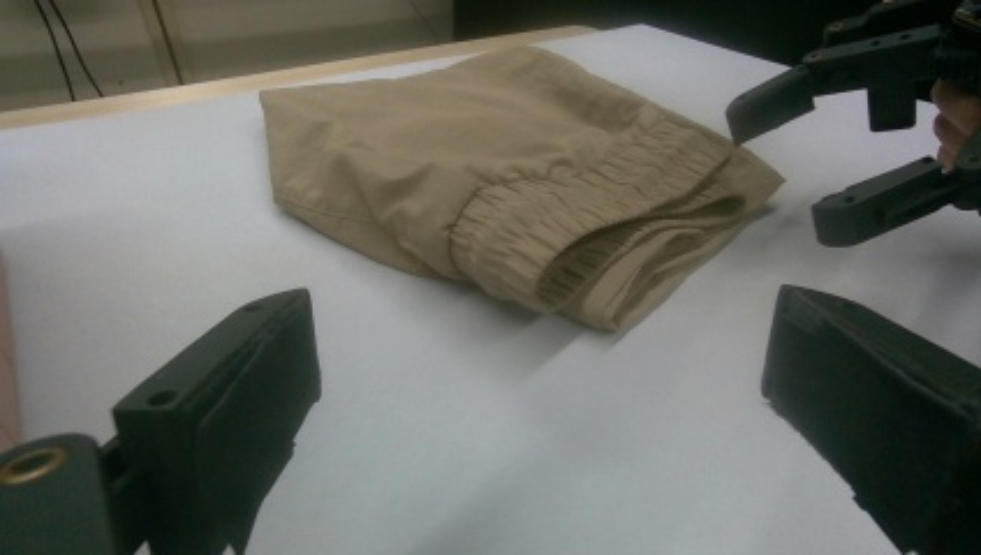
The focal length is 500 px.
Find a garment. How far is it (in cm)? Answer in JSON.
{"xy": [498, 174], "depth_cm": 22.2}
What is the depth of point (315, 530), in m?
0.140
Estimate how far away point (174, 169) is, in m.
0.287
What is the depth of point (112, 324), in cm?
19.4
